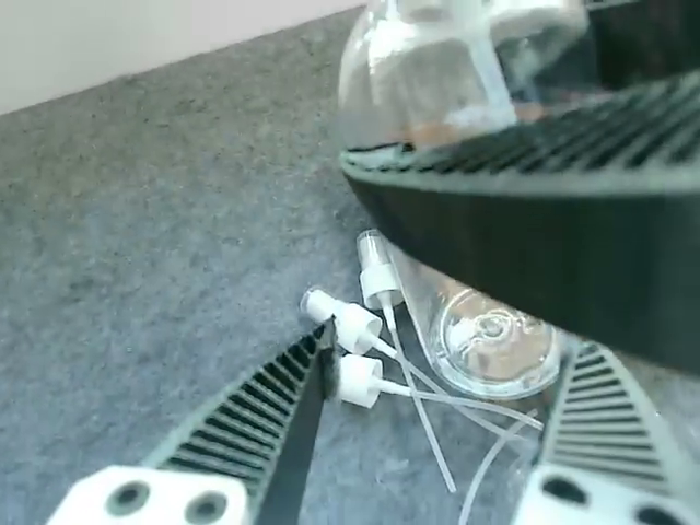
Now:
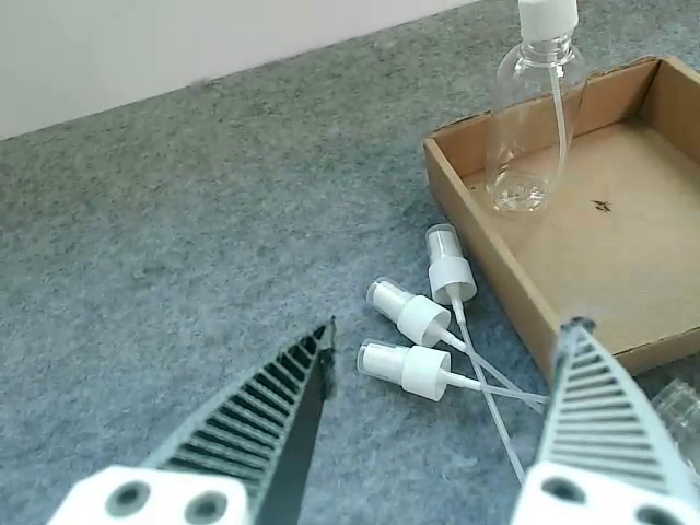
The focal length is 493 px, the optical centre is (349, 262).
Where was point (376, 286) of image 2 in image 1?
[309, 294]
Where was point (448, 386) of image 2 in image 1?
[381, 393]
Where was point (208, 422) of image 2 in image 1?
on the gripper
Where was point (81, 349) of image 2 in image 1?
[8, 372]
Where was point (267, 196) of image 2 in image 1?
[198, 201]
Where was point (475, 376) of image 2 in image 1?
[405, 382]
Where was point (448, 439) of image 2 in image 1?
[382, 443]
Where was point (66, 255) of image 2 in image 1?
out of view
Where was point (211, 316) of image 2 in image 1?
[144, 331]
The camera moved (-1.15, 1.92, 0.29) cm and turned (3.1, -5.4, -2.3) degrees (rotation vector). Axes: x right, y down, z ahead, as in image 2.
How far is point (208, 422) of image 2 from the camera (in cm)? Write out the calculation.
Same point in image 1: it moves with the camera, so can't triangulate
Estimated depth: about 9.2 cm
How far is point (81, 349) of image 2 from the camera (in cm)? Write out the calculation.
Same point in image 1: (8, 372)
Lens distortion: small
With the camera's turn undone = (8, 372) rotated by (-3.1, 5.4, 2.3) degrees = (65, 381)
Shift in y = 381 - 349 = 32 px
Pixels from centre = 381 - 262 = 119 px
Depth = (focal length * move down - pixels from centre * move ahead) / shift = (493 * 1.92 - 119 * 0.29) / 32 = (946.56 - 34.51) / 32 = 912.05 / 32 = 28.5 cm
